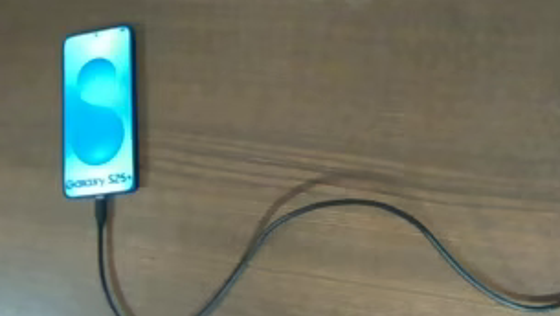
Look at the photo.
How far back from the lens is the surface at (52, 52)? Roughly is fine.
The camera is 23 in from the surface at (52, 52).

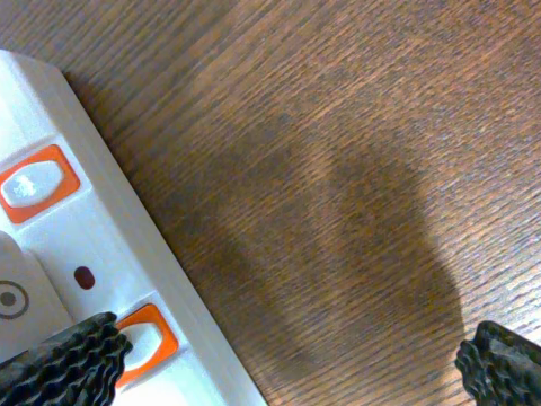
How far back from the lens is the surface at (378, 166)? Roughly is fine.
The camera is 4 in from the surface at (378, 166).

